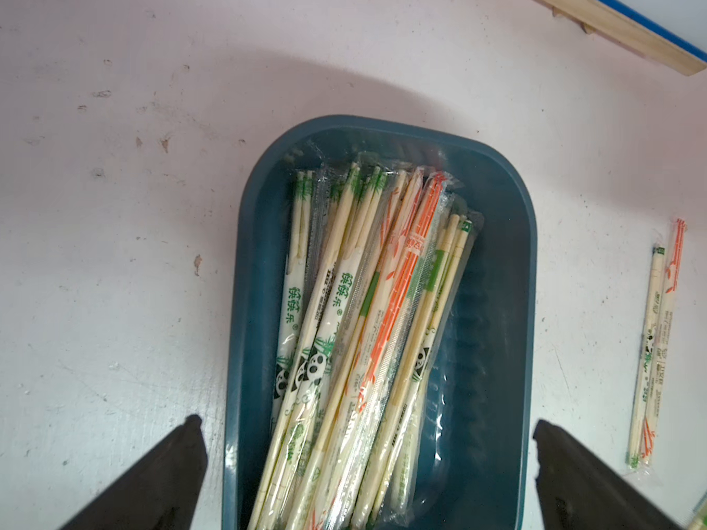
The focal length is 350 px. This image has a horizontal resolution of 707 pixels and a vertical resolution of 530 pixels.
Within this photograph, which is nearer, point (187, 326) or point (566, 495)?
point (566, 495)

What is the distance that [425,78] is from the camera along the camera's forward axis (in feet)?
0.783

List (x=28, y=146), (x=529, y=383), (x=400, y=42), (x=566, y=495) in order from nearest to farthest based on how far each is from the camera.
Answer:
1. (x=566, y=495)
2. (x=28, y=146)
3. (x=529, y=383)
4. (x=400, y=42)

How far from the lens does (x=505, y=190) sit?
201 mm

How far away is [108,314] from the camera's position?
186mm

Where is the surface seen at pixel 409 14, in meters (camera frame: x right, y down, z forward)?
(0.038, -0.161, 0.231)

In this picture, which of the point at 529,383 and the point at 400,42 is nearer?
the point at 529,383

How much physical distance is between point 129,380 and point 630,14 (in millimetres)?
397

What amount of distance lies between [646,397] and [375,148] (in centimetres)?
35.7

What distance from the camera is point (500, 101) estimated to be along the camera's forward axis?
0.261 metres

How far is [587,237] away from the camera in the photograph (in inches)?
11.83

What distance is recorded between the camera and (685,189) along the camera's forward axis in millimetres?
348

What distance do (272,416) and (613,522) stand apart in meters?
0.174

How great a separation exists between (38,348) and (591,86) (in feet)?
1.388

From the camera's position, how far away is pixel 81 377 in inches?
7.23

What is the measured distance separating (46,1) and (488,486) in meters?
0.350

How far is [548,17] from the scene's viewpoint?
273 millimetres

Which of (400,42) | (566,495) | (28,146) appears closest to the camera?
(566,495)

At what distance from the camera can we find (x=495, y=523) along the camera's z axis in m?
0.215

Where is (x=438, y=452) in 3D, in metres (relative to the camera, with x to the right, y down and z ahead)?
(0.061, 0.126, 0.255)

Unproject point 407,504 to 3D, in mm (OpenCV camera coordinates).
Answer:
(37, 151, 242)

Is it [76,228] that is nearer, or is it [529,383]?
[76,228]

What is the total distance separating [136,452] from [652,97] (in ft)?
1.617
